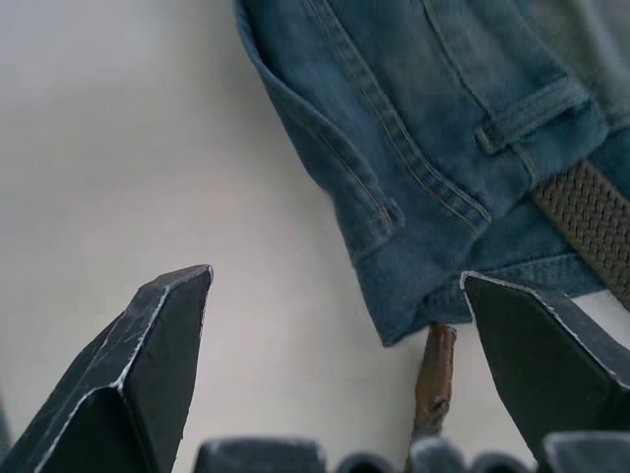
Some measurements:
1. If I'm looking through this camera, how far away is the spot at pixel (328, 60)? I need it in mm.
181 mm
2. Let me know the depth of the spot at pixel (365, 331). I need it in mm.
170 mm
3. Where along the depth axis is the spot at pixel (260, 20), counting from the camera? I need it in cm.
18.0 cm
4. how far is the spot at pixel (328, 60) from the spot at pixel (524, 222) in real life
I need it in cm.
11.9 cm
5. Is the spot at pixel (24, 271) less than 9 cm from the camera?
No
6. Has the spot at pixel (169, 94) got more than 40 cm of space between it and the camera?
No
